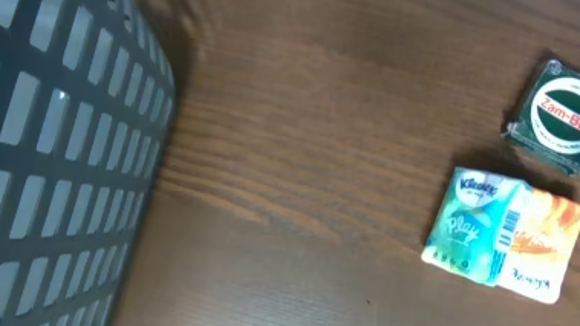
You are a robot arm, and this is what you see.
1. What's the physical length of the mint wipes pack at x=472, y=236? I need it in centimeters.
7.3
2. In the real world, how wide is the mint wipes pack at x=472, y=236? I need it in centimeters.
5.2
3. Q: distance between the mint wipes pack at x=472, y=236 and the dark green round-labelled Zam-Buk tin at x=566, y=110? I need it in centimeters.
11.9
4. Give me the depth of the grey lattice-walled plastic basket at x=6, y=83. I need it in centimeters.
17.0
